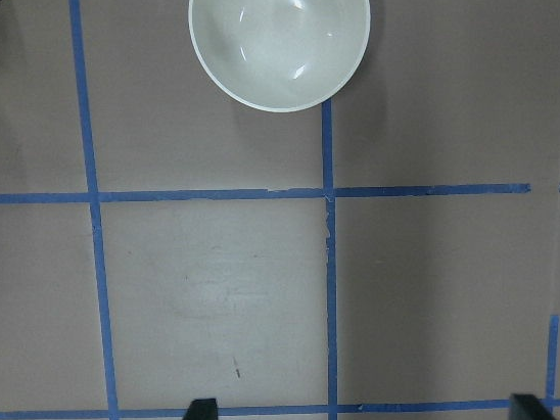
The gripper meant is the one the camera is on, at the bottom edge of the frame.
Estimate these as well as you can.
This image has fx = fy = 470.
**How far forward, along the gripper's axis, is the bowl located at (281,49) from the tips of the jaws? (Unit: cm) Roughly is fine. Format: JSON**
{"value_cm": 32}

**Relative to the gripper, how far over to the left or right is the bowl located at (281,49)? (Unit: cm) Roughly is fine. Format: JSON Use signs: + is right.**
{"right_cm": -6}

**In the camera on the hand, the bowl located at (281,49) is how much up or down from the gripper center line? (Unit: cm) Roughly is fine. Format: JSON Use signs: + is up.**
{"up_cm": 20}

